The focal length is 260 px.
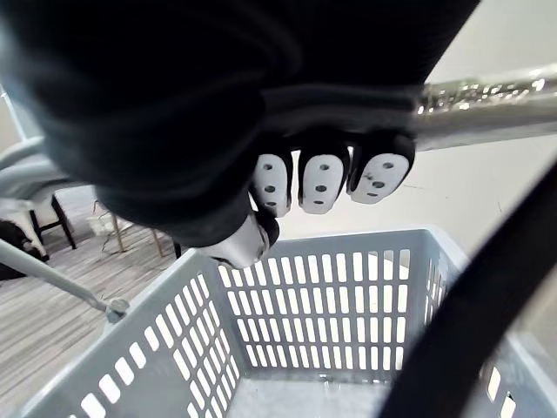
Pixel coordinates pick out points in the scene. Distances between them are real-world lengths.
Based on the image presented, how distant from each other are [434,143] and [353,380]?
34.1 centimetres

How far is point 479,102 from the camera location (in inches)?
3.26

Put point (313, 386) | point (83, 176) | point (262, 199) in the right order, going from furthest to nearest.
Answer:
point (313, 386)
point (262, 199)
point (83, 176)

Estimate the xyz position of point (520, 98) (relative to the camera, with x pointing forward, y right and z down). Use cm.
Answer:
(8.2, 7.9, -3.8)

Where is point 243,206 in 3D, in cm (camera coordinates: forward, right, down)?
(8.1, -0.9, -0.4)

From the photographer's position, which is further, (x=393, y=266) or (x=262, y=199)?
(x=393, y=266)

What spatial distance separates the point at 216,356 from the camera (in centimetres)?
29.2

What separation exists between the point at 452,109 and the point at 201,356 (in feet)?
0.942

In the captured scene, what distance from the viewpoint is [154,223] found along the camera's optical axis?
0.072 m

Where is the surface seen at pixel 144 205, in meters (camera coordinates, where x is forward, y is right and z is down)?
(0.069, -0.033, -0.003)

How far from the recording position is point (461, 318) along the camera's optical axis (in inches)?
4.44

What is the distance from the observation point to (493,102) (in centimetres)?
8.3

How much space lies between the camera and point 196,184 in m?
0.066

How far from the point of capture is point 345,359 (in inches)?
12.77

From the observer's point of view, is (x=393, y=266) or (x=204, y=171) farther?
(x=393, y=266)

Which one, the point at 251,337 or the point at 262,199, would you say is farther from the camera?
the point at 251,337

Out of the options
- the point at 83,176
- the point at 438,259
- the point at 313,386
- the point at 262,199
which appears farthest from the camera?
the point at 313,386

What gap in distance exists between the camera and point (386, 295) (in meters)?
0.293

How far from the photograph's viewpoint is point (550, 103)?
8.1cm

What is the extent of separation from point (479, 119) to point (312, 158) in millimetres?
55

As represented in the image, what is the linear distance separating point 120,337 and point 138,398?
52 millimetres

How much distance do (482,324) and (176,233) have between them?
4.84 inches

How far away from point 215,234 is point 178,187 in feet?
0.068
